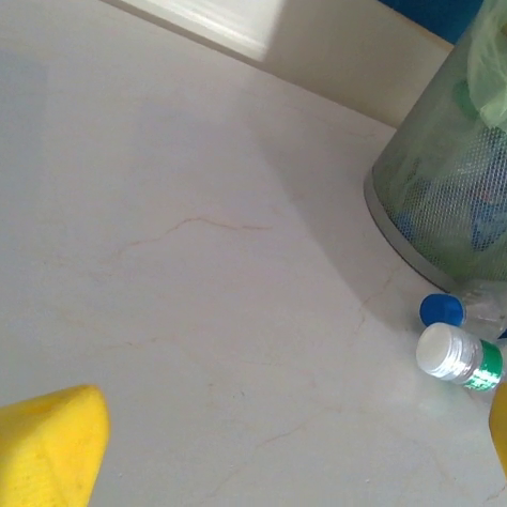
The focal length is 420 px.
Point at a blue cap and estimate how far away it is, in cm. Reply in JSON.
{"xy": [442, 308], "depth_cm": 33.3}
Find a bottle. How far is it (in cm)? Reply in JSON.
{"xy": [451, 354], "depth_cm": 29.6}
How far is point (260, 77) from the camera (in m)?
0.524
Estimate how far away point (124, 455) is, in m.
0.200
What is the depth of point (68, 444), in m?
0.080
